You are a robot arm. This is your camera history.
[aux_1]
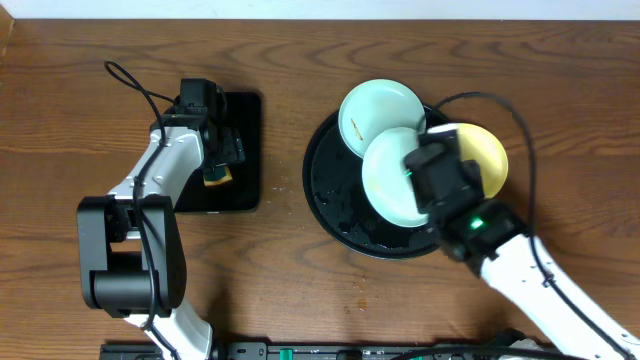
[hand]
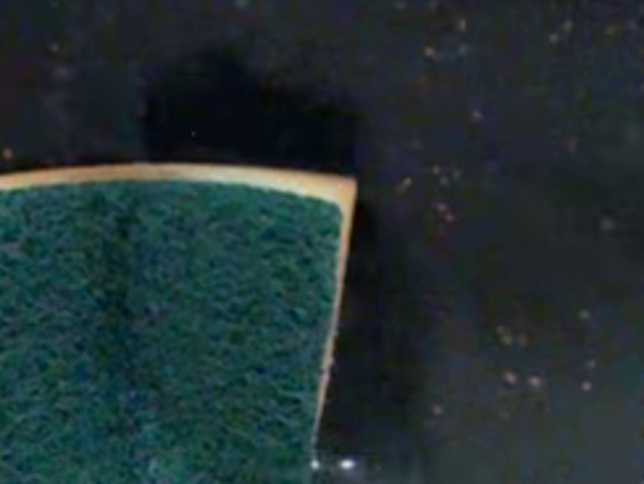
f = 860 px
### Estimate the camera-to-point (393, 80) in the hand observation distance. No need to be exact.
12 cm

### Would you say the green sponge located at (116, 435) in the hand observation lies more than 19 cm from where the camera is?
No

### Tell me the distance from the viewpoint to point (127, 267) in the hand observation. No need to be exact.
10 cm

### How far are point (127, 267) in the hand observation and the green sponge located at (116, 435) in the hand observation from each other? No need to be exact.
2 cm

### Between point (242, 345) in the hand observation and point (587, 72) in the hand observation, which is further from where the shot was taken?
Point (587, 72) in the hand observation

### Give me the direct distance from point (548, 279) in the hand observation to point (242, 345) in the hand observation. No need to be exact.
5 cm

